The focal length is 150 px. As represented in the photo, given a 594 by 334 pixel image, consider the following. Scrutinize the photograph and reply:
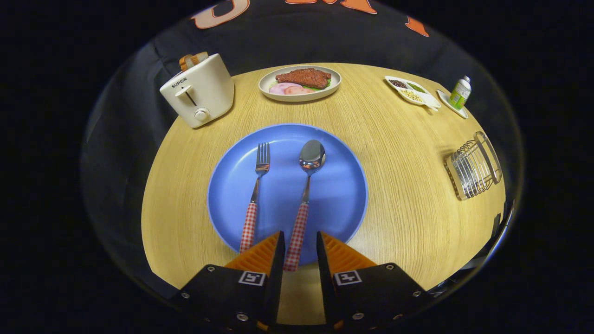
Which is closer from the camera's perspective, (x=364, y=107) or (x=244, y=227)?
(x=244, y=227)

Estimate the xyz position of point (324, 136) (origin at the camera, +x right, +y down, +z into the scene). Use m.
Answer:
(0.033, -0.059, 0.209)

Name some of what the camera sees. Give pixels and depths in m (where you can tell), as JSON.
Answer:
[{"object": "wire cutlery holder", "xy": [473, 167]}, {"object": "blue plate", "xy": [338, 195], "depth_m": 0.187}, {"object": "cream toaster", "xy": [199, 93], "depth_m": 0.209}, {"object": "spoon", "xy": [306, 185], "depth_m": 0.197}, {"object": "saucer", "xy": [461, 112]}, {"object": "fork", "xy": [256, 195], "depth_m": 0.191}]

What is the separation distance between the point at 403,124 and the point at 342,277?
1.041 feet

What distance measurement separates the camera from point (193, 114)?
245mm

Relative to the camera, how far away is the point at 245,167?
21.7cm

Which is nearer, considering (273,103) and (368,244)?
(368,244)

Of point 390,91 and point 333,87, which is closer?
point 333,87

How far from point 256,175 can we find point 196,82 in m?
0.24

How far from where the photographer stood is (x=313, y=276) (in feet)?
0.49

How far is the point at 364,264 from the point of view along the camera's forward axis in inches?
3.15

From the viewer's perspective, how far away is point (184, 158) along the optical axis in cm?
25.9

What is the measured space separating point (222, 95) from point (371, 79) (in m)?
0.41

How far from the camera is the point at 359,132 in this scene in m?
0.24

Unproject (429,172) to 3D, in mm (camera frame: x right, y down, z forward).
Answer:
(223, -1, 195)

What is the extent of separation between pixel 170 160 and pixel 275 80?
13.99 inches

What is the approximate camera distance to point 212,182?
186 mm

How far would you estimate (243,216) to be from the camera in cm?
18.6
